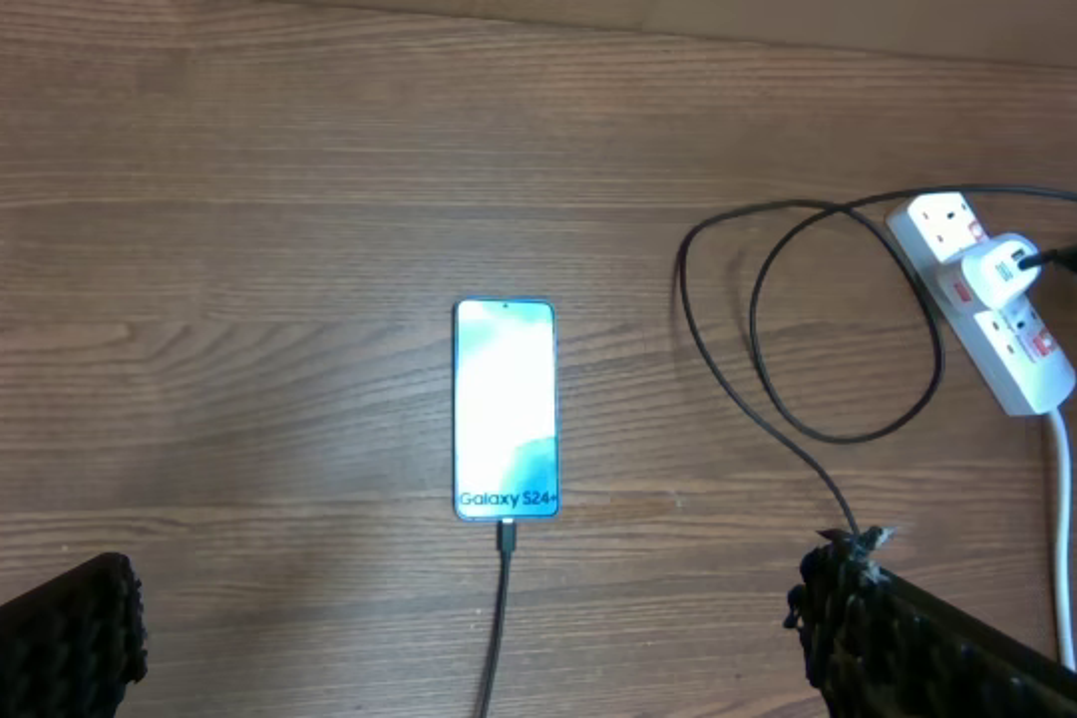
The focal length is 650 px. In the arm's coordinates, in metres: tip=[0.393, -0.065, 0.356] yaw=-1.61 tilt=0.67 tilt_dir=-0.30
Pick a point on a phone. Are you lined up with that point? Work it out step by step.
Phone: pixel (505, 328)
Where the gripper would land if lowered straight down: (342, 504)
Offset right in the picture ~ 0.113 m
Offset up in the picture ~ 0.129 m
Picture right, in the arm's axes = (cos(yaw), sin(yaw)) = (cos(-1.61), sin(-1.61)) = (-0.039, -0.999)
Picture up, in the arm's axes = (-sin(yaw), cos(yaw)) = (0.999, -0.039)
Move = offset right * picture right + offset up * picture up = 0.113 * (-0.039, -0.999) + 0.129 * (0.999, -0.039) = (0.124, -0.118) m
Target = tip + move = (0.393, -0.065) + (0.124, -0.118) = (0.517, -0.183) m
Length of the move = sqrt(0.124**2 + (-0.118)**2) = 0.171 m
Lined up (within 0.02 m)? 0.171 >= 0.02, so no
